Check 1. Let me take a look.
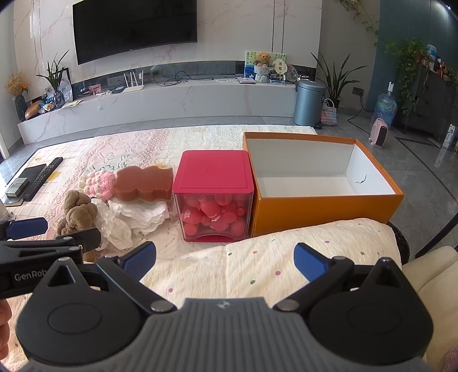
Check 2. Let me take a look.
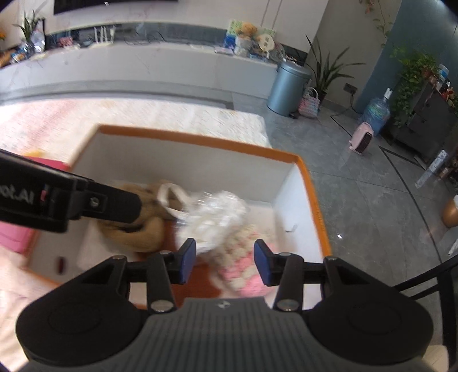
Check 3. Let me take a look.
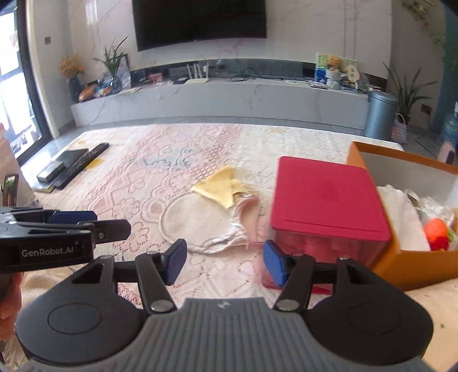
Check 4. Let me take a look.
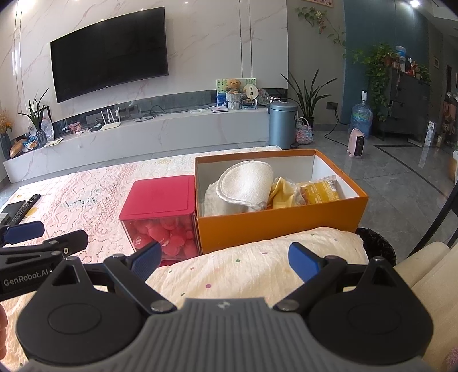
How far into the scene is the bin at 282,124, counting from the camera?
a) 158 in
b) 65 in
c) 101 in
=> b) 65 in
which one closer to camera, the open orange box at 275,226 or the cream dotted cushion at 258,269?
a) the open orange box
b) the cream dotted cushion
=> b) the cream dotted cushion
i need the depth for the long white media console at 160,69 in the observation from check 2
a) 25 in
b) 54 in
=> b) 54 in
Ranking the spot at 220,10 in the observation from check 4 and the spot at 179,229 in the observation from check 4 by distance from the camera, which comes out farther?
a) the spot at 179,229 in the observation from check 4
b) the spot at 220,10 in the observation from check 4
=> b) the spot at 220,10 in the observation from check 4
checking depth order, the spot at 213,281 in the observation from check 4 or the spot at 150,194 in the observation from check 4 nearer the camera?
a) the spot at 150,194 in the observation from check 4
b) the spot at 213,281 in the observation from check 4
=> b) the spot at 213,281 in the observation from check 4
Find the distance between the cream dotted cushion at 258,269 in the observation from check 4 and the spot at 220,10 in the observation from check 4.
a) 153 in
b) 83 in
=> b) 83 in
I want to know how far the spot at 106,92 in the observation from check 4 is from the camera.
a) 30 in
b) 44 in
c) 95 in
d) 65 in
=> d) 65 in
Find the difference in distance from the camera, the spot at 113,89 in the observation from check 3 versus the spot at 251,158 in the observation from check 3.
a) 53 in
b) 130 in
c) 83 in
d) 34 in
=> a) 53 in
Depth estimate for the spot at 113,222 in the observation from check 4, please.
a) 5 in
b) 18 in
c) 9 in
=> b) 18 in
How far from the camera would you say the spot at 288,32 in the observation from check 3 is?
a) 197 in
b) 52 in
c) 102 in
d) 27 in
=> b) 52 in
